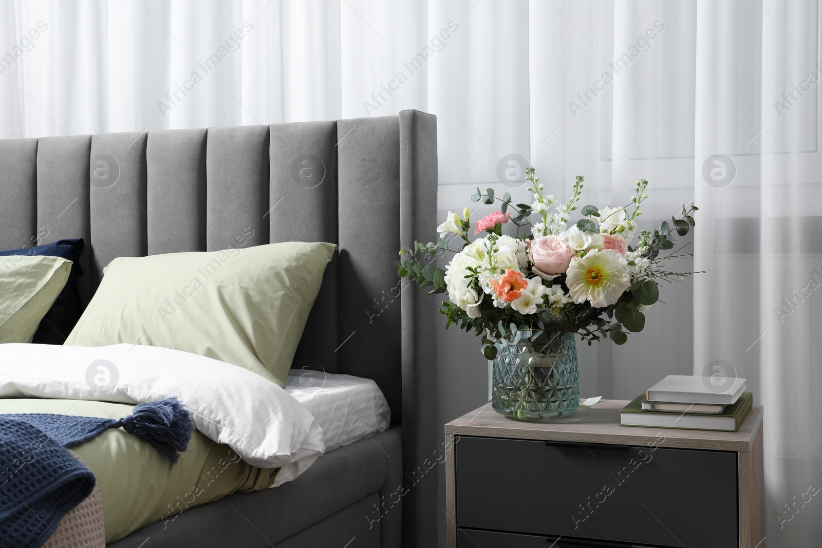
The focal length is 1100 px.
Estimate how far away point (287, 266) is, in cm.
218.6
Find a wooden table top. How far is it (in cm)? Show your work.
Position in the image: (603, 428)
Edges: (448, 423), (754, 435)
Size in the image = sqrt((754 - 448)^2 + (435 - 423)^2) = 306 px
Real size: about 50.4 cm
Distance = focal length * real size / size in the image = 1100 * 50.4 / 306 = 181.2 cm
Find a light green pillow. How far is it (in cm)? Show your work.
Position in the image: (211, 303)
Edges: (83, 313), (315, 296)
Size in the image = sqrt((315 - 83)^2 + (313 - 296)^2) = 233 px
Real size: about 45.7 cm
Distance = focal length * real size / size in the image = 1100 * 45.7 / 233 = 215.8 cm
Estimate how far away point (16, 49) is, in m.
2.81
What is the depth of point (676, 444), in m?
1.75
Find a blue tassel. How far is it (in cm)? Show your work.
Position in the image: (161, 427)
Edges: (129, 415), (191, 438)
Size in the image = sqrt((191 - 129)^2 + (438 - 415)^2) = 66 px
Real size: about 9.8 cm
Distance = focal length * real size / size in the image = 1100 * 9.8 / 66 = 163.3 cm
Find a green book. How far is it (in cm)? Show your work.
Position in the image: (687, 418)
Edges: (620, 418), (746, 415)
Size in the image = sqrt((746 - 620)^2 + (418 - 415)^2) = 126 px
Real size: about 20.7 cm
Distance = focal length * real size / size in the image = 1100 * 20.7 / 126 = 180.7 cm
